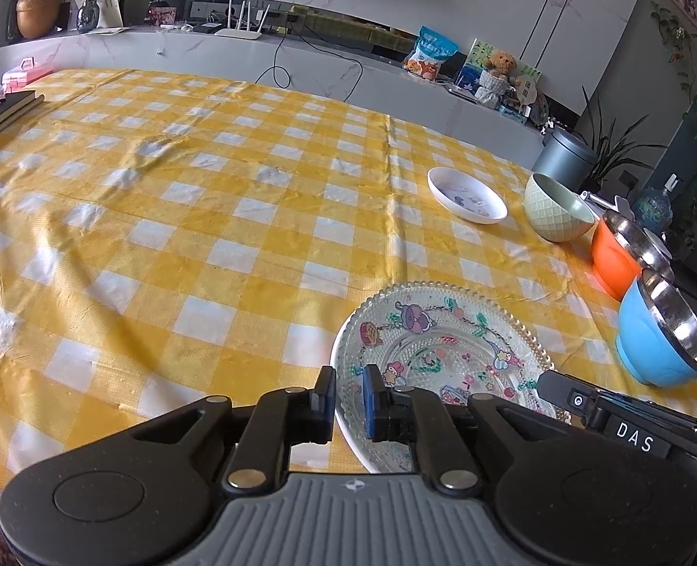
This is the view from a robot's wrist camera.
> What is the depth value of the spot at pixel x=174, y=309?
18.0 cm.
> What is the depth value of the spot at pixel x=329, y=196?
29.8 cm.
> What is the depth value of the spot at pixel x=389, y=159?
38.8 cm.
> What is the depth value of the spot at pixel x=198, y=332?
17.5 cm.
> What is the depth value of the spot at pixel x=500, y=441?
6.9 cm.
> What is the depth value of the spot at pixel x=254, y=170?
29.7 cm.
